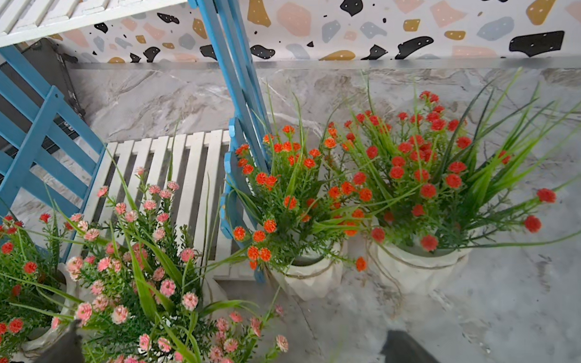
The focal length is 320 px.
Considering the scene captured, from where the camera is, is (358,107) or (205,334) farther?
(358,107)

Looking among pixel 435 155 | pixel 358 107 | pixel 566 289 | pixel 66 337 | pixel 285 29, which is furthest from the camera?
pixel 285 29

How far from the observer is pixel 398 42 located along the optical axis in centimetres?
53.5

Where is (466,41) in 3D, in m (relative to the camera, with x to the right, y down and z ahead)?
(0.253, -0.194, 0.516)

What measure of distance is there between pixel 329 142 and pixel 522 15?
0.379 m

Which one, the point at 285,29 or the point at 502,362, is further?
the point at 285,29

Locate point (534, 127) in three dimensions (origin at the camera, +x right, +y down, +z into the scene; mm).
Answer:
(286, -63, 441)

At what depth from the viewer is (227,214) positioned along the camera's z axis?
25.0 cm

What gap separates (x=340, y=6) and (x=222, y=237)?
370mm

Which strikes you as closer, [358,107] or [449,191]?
[449,191]

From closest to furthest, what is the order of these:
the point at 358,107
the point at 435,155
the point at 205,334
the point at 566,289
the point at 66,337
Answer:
the point at 66,337 < the point at 205,334 < the point at 435,155 < the point at 566,289 < the point at 358,107

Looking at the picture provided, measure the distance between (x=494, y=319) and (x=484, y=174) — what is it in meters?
0.164

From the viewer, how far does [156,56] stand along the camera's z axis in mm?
643

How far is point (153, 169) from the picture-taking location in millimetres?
466

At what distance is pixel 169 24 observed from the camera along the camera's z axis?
575 millimetres

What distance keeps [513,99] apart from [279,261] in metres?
0.379

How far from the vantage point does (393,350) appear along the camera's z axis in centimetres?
10.0

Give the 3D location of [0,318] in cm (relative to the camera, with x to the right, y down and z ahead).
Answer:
(-25.6, 11.4, 24.8)

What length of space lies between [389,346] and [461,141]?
0.188 metres

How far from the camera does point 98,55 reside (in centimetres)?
66.9

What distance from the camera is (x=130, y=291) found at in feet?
0.703

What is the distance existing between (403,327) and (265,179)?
0.206 meters

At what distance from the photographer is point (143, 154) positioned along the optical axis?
1.589 ft
